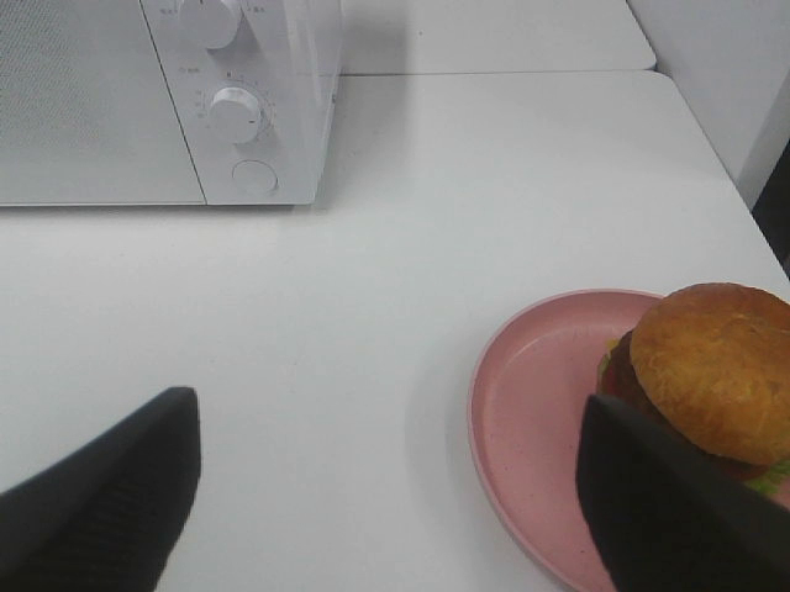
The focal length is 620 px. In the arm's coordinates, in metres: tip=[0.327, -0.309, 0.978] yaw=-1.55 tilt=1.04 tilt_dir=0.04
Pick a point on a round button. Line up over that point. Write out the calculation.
Round button: at (256, 175)
Where the gripper would land: below the picture
Gap right in the picture ≈ -0.113 m
Gap up in the picture ≈ 0.332 m
Picture right, in the arm's axes = (cos(yaw), sin(yaw)) = (cos(-1.55), sin(-1.55)) = (0.021, -1.000)
Picture up, in the arm's axes = (-sin(yaw), cos(yaw)) = (1.000, 0.021)
Move = gap right × picture right + gap up × picture up = -0.113 × (0.021, -1.000) + 0.332 × (1.000, 0.021) = (0.330, 0.120) m
Target = tip + move = (0.327, -0.309) + (0.330, 0.120) = (0.657, -0.189) m
Distance to move = √(0.330² + 0.120²) = 0.351 m
Lined up already (within 0.02 m)? 0.351 ≥ 0.02, so no
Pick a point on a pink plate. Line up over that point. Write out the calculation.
Pink plate: at (531, 421)
Where the gripper would land: below the picture
Gap right in the picture ≈ 0.076 m
Gap up in the picture ≈ 0.118 m
Picture right, in the arm's axes = (cos(yaw), sin(yaw)) = (cos(-1.55), sin(-1.55)) = (0.021, -1.000)
Picture up, in the arm's axes = (-sin(yaw), cos(yaw)) = (1.000, 0.021)
Move = gap right × picture right + gap up × picture up = 0.076 × (0.021, -1.000) + 0.118 × (1.000, 0.021) = (0.120, -0.074) m
Target = tip + move = (0.327, -0.309) + (0.120, -0.074) = (0.447, -0.383) m
Distance to move = √(0.120² + (-0.074)²) = 0.141 m
Lined up already (within 0.02 m)? 0.141 ≥ 0.02, so no
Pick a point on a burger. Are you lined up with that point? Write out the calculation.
Burger: at (711, 381)
Where the gripper would land: below the picture
Gap right in the picture ≈ 0.138 m
Gap up in the picture ≈ 0.094 m
Picture right, in the arm's axes = (cos(yaw), sin(yaw)) = (cos(-1.55), sin(-1.55)) = (0.021, -1.000)
Picture up, in the arm's axes = (-sin(yaw), cos(yaw)) = (1.000, 0.021)
Move = gap right × picture right + gap up × picture up = 0.138 × (0.021, -1.000) + 0.094 × (1.000, 0.021) = (0.097, -0.136) m
Target = tip + move = (0.327, -0.309) + (0.097, -0.136) = (0.424, -0.445) m
Distance to move = √(0.097² + (-0.136)²) = 0.167 m
Lined up (within 0.02 m)? 0.167 ≥ 0.02, so no
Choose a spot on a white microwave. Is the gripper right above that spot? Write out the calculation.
White microwave: at (161, 99)
Where the gripper would land: below the picture
Gap right in the picture ≈ -0.170 m
Gap up in the picture ≈ 0.339 m
Picture right, in the arm's axes = (cos(yaw), sin(yaw)) = (cos(-1.55), sin(-1.55)) = (0.021, -1.000)
Picture up, in the arm's axes = (-sin(yaw), cos(yaw)) = (1.000, 0.021)
Move = gap right × picture right + gap up × picture up = -0.170 × (0.021, -1.000) + 0.339 × (1.000, 0.021) = (0.335, 0.177) m
Target = tip + move = (0.327, -0.309) + (0.335, 0.177) = (0.662, -0.132) m
Distance to move = √(0.335² + 0.177²) = 0.379 m
Lined up (within 0.02 m)? 0.379 ≥ 0.02, so no
